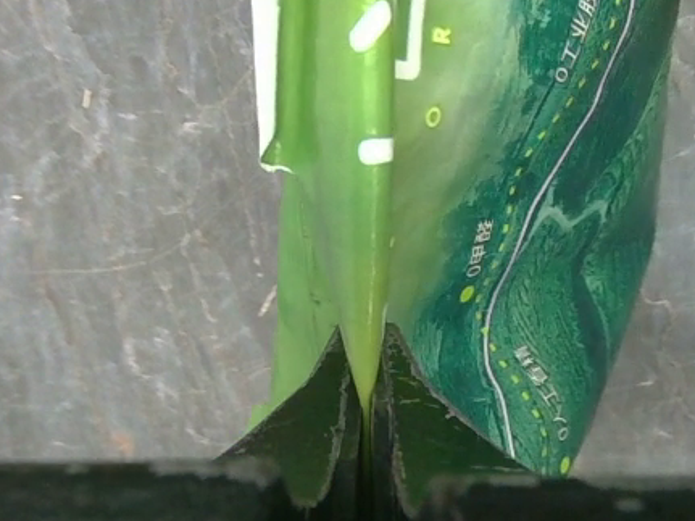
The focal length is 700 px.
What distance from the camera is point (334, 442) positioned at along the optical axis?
85mm

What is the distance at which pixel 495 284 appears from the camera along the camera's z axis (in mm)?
166

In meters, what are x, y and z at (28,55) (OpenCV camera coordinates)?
(-0.182, -0.117, 0.403)

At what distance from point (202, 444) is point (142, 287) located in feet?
0.302

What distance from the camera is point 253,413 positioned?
365mm

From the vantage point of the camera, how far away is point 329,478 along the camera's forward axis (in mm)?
73

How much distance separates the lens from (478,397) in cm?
16.9

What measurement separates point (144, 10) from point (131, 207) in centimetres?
10.3

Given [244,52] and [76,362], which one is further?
[76,362]

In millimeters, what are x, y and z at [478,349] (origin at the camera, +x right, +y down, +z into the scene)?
(32, 22, 169)

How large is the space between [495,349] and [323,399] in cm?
8.2

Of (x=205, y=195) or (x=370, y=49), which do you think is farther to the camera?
(x=205, y=195)

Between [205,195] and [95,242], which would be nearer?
[205,195]

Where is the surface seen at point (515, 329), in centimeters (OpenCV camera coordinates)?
(4.3, 1.8, 17.6)

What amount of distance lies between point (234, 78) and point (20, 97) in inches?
6.01

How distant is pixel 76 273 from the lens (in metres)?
0.412

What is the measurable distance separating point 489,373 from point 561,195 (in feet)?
0.158

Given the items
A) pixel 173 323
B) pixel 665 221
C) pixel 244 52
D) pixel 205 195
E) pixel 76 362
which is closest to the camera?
pixel 665 221

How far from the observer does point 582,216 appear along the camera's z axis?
18.3 centimetres

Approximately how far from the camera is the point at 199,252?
0.367 m

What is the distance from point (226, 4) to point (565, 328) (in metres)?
0.237

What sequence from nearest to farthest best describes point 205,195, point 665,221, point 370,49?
1. point 370,49
2. point 665,221
3. point 205,195

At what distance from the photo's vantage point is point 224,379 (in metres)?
0.373
